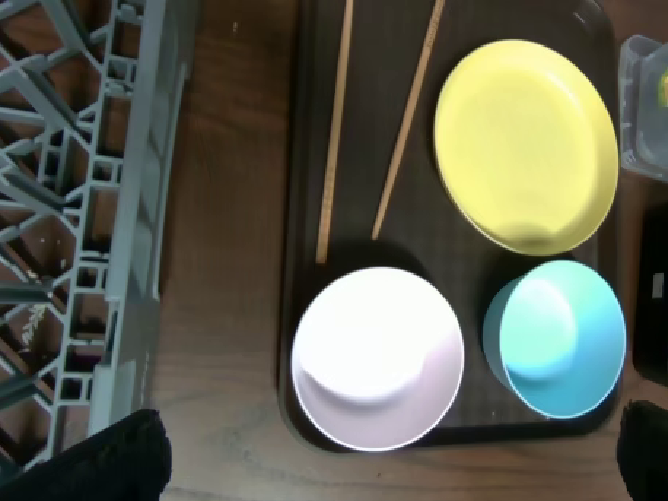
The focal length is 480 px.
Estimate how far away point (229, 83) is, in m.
0.339
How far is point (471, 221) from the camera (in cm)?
38.4
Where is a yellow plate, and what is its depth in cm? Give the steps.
Location: (525, 148)
Endpoints: (526, 43), (526, 253)
Span in the image = 253 - 43 = 210 px
Real span: about 18.3 cm
Distance from the camera = focal length * real span / span in the image = 480 * 18.3 / 210 = 41.8 cm
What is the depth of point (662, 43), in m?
0.489
